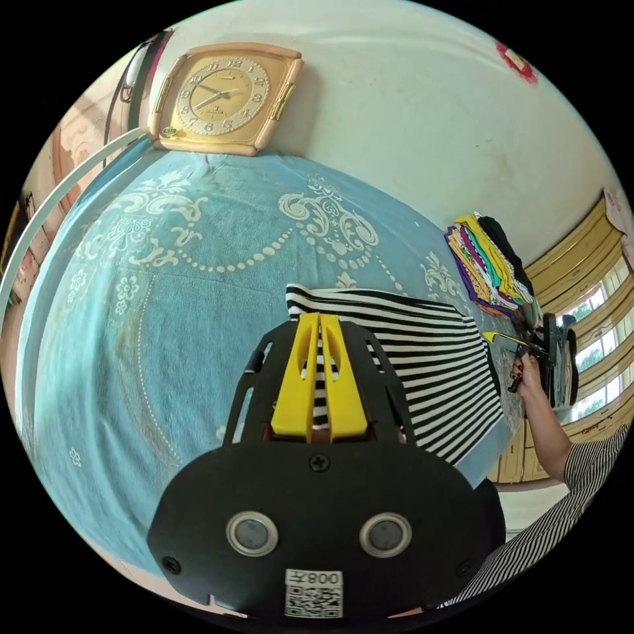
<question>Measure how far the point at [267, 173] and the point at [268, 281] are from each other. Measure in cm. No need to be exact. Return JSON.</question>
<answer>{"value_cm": 39}</answer>
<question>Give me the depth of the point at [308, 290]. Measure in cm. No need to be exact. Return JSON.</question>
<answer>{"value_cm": 31}</answer>
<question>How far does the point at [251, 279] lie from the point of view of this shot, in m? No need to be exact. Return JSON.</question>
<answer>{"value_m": 0.28}</answer>
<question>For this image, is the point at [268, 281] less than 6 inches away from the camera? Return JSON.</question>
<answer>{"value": false}</answer>
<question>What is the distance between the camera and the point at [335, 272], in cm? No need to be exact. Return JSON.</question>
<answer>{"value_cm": 36}</answer>
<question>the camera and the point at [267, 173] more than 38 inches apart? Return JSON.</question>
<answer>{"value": false}</answer>
